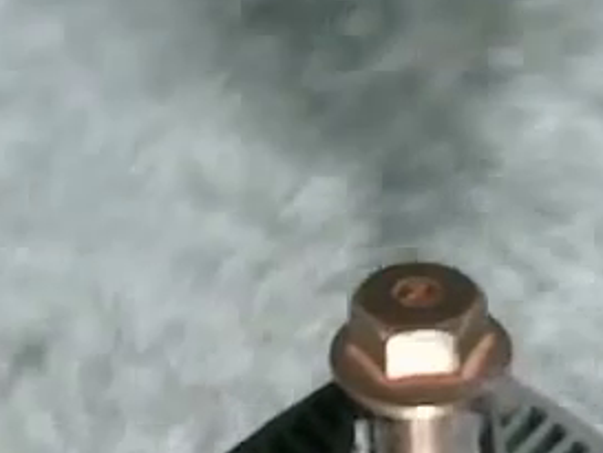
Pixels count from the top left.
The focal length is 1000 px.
**Question:** What's the distance to the spot at pixel (x=489, y=336) from the camera position? (in cm) Roughly is fine. Digits only.
**Answer:** 11

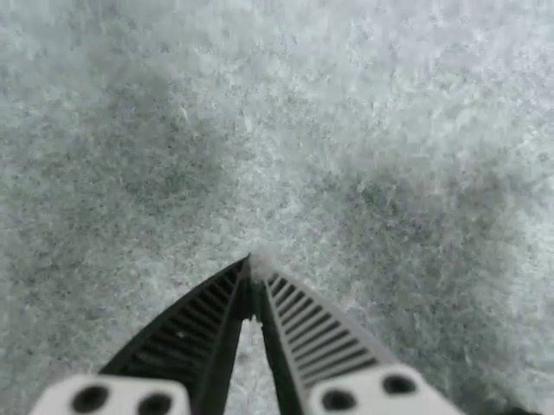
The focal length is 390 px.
**Question:** What's the distance to the spot at pixel (x=517, y=129) from the camera position? (in cm) Roughly is fine. Digits only.
**Answer:** 24

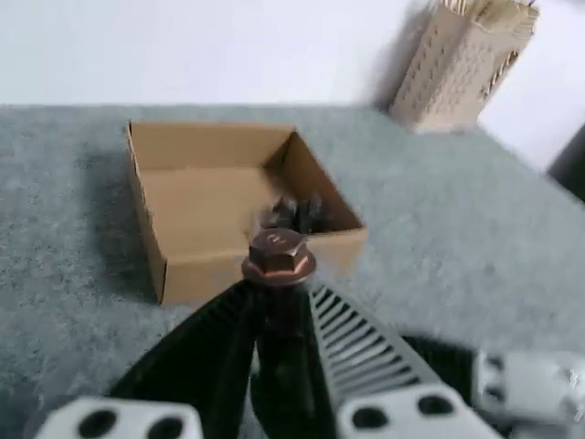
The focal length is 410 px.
**Question:** What's the distance to the spot at pixel (x=10, y=296) from the camera position? (in cm) Roughly is fine. Digits only.
**Answer:** 25

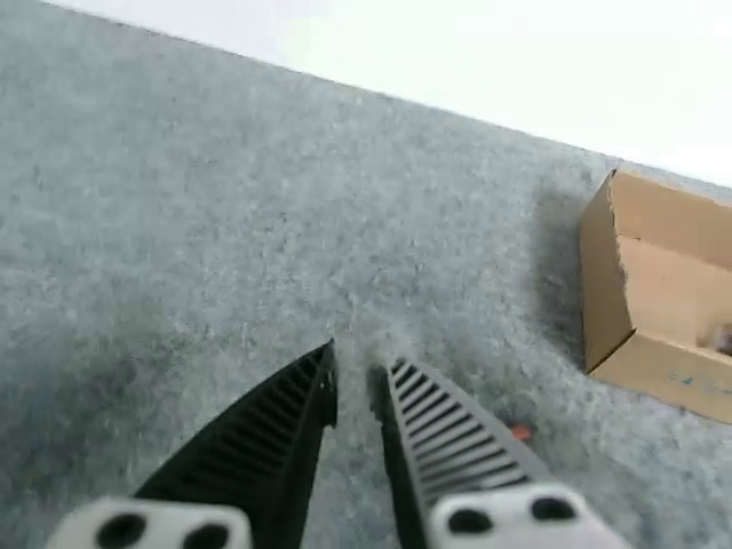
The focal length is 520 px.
**Question:** What's the distance to the spot at pixel (x=215, y=269) from the camera position? (in cm) Roughly is fine. Digits only.
**Answer:** 31

